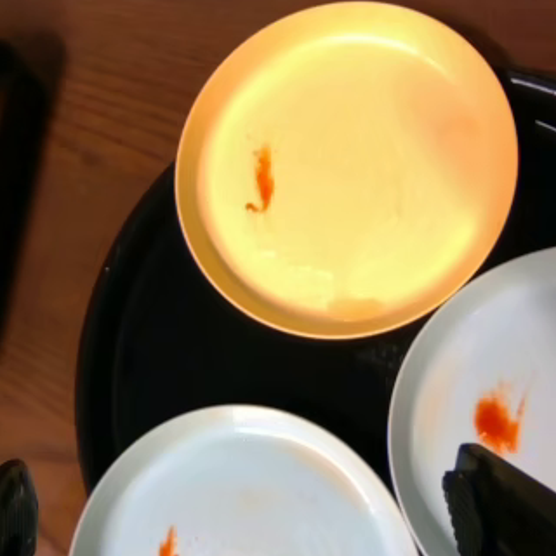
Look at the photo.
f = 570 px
Since the tray at column 176, row 355 won't move, the yellow plate at column 346, row 165 must go to the left in the image to meet it.
Vertical direction in the photo, the tray at column 176, row 355 to the yellow plate at column 346, row 165: up.
